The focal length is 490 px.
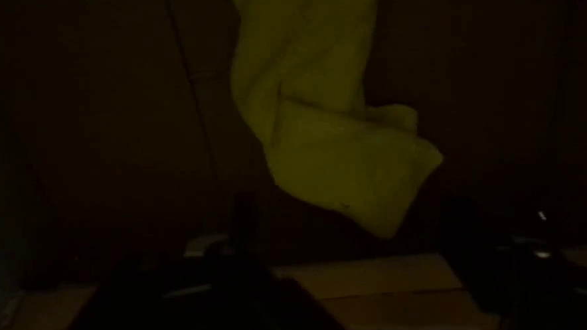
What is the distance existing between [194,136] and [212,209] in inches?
3.25

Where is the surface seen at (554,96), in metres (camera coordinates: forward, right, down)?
(0.401, 0.207, -0.055)

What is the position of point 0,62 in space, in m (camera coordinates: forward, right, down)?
(0.381, -0.239, -0.084)

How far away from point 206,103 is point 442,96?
0.194 m

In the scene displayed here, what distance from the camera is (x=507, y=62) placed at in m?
0.386

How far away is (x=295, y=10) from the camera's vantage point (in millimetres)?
336

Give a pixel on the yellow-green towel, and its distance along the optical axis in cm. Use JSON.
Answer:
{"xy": [326, 155], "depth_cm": 37.5}

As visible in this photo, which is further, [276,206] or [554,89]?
[276,206]

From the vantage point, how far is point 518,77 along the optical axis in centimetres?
39.2

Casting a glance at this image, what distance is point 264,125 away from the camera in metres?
0.361

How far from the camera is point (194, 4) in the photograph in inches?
14.15

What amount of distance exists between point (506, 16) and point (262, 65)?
0.183 meters

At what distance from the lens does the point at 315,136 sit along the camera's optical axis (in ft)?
1.199

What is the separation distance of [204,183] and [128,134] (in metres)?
0.082

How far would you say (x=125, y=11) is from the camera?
362mm

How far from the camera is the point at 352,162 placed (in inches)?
15.05
